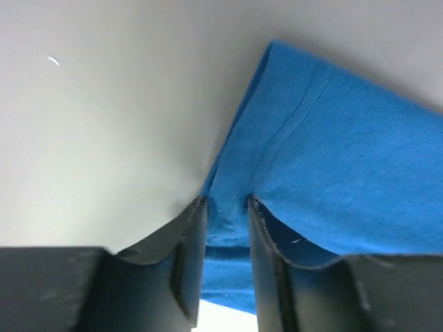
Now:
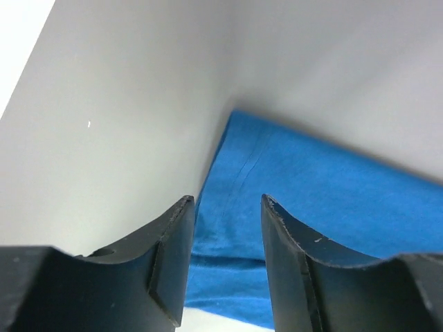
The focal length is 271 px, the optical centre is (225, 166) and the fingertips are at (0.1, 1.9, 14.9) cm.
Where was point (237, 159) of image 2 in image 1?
[271, 120]
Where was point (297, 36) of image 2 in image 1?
out of view
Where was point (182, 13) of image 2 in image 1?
out of view
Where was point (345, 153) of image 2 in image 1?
[428, 116]
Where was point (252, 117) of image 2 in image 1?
[301, 54]
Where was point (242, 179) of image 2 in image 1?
[274, 149]
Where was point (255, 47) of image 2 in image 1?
out of view
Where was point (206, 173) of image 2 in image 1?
[223, 141]
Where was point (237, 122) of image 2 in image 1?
[279, 60]
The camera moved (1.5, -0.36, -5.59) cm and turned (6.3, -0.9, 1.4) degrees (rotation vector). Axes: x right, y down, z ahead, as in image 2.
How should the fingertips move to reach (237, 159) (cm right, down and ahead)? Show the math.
Same point in image 1: (271, 120)
Lens distortion: small
With the camera's turn undone = (271, 120) rotated by (-6.3, 0.9, -1.4) degrees = (274, 149)
Parallax in x = 274 − 237 = 37 px
Pixels from centre = 274 − 225 = 49 px
Depth = (focal length × move right − pixels from centre × move ahead) ÷ parallax = (271 × 1.5 − 49 × (-5.59)) ÷ 37 = (406.5 − (-273.91)) ÷ 37 = 680.41 ÷ 37 = 18.4 cm
Right of the camera = (x − centre x) × depth ÷ focal length = (237 − 225) × 18.4 ÷ 271 = 0.8 cm
Down from the camera = (y − centre y) × depth ÷ focal length = (159 − 166) × 18.4 ÷ 271 = -0.5 cm
From the fingertips = (right, down, depth) − fingertips = (0.8, -0.5, 18.4) − (0.1, 1.9, 14.9) = (0.7, -2.4, 3.5) cm
Would closing now pinch that exact spot? no
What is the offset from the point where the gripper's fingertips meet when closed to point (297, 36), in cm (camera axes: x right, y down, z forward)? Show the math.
Same point in image 1: out of view, so can't triangulate
Depth ≈ 14.5 cm
Right of the camera = (x − centre x) × depth ÷ focal length = (297 − 225) × 14.5 ÷ 271 = 3.9 cm
Down from the camera = (y − centre y) × depth ÷ focal length = (36 − 166) × 14.5 ÷ 271 = -7.0 cm
From the fingertips = (right, down, depth) − fingertips = (3.9, -7.0, 14.5) − (0.1, 1.9, 14.9) = (3.8, -8.9, -0.4) cm
Would closing now pinch that exact spot? no
